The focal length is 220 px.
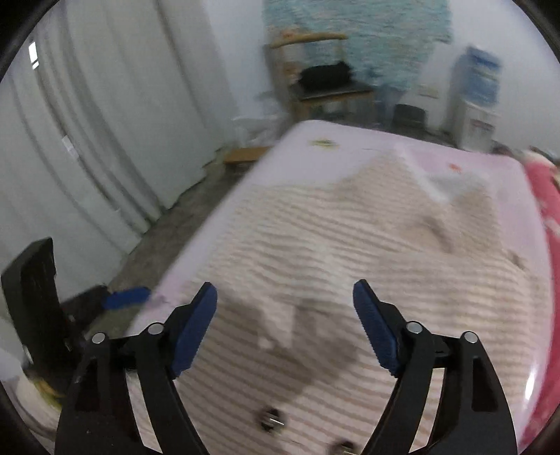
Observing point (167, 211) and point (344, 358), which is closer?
point (344, 358)

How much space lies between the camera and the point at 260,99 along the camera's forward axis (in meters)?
1.373

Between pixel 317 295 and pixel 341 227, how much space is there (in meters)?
0.081

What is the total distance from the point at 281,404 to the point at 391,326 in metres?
0.121

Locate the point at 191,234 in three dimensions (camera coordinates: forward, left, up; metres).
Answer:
(1.010, 0.473, -0.026)

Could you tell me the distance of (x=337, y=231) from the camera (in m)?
0.221

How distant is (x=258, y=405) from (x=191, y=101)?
1481 mm

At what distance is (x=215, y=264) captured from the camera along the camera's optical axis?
214mm

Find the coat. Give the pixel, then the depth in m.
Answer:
[350,265], 0.190 m

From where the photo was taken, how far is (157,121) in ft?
3.106

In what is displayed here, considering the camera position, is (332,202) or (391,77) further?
(391,77)

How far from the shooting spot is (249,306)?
0.189 m

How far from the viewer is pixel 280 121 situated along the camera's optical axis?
1.283 meters

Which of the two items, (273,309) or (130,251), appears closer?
(273,309)

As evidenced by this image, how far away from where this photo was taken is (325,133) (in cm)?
40.3

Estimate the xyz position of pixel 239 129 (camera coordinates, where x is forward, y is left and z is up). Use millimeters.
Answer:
(1248, 297, 640)

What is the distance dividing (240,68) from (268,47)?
380 mm

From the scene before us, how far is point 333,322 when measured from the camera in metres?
0.159
